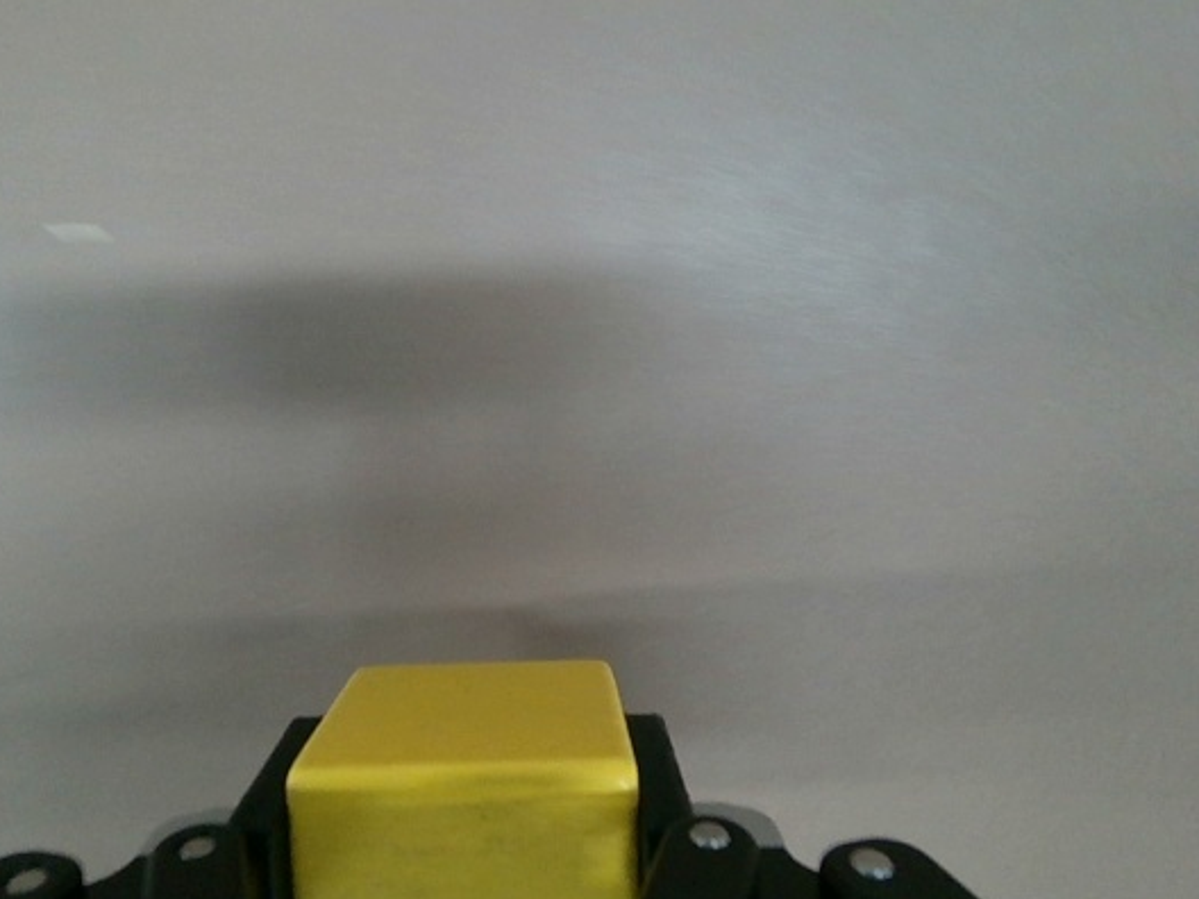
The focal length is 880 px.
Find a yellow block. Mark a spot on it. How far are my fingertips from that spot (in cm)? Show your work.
Where the fingertips would meet: pixel (476, 757), depth: about 16.4 cm
Yellow block: pixel (462, 795), depth: about 12.0 cm
Ahead = object depth - fingertip depth = 12.0 - 16.4 = -4.4 cm
Right of the fingertips: about 0.1 cm
Down from the fingertips: about -1.0 cm
Total distance = sqrt(ahead^2 + right^2 + down^2) = sqrt((-4.4)^2 + 0.1^2 + (-1.0)^2) = 4.5 cm
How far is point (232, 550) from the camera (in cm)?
20.9
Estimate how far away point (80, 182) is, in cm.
19.8
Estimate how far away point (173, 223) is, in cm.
19.8
